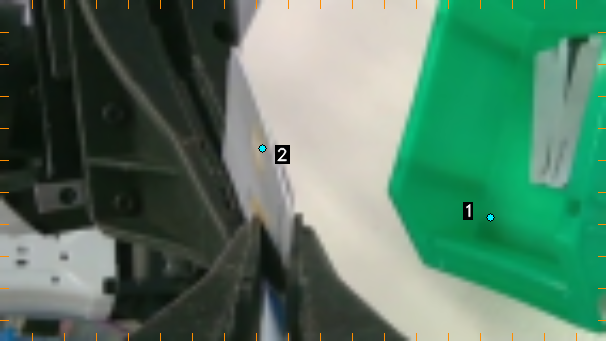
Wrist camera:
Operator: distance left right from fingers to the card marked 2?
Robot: left: 0.4 cm
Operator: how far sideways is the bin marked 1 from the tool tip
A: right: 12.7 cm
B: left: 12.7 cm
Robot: A
